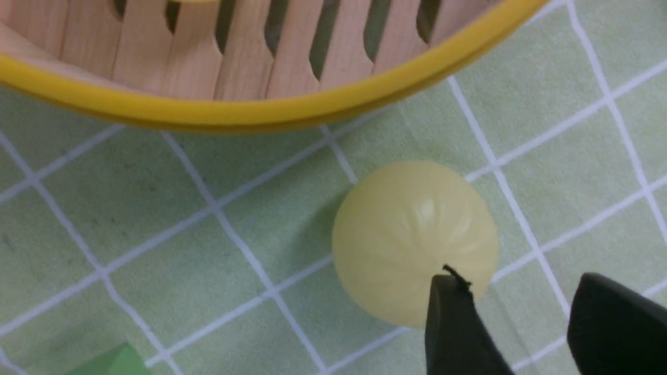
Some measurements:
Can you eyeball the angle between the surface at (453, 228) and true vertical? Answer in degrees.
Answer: 68°
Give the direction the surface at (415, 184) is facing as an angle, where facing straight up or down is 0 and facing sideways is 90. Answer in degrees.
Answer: 51°
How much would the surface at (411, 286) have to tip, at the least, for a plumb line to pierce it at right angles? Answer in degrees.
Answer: 6°
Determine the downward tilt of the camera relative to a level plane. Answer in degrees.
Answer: 78°
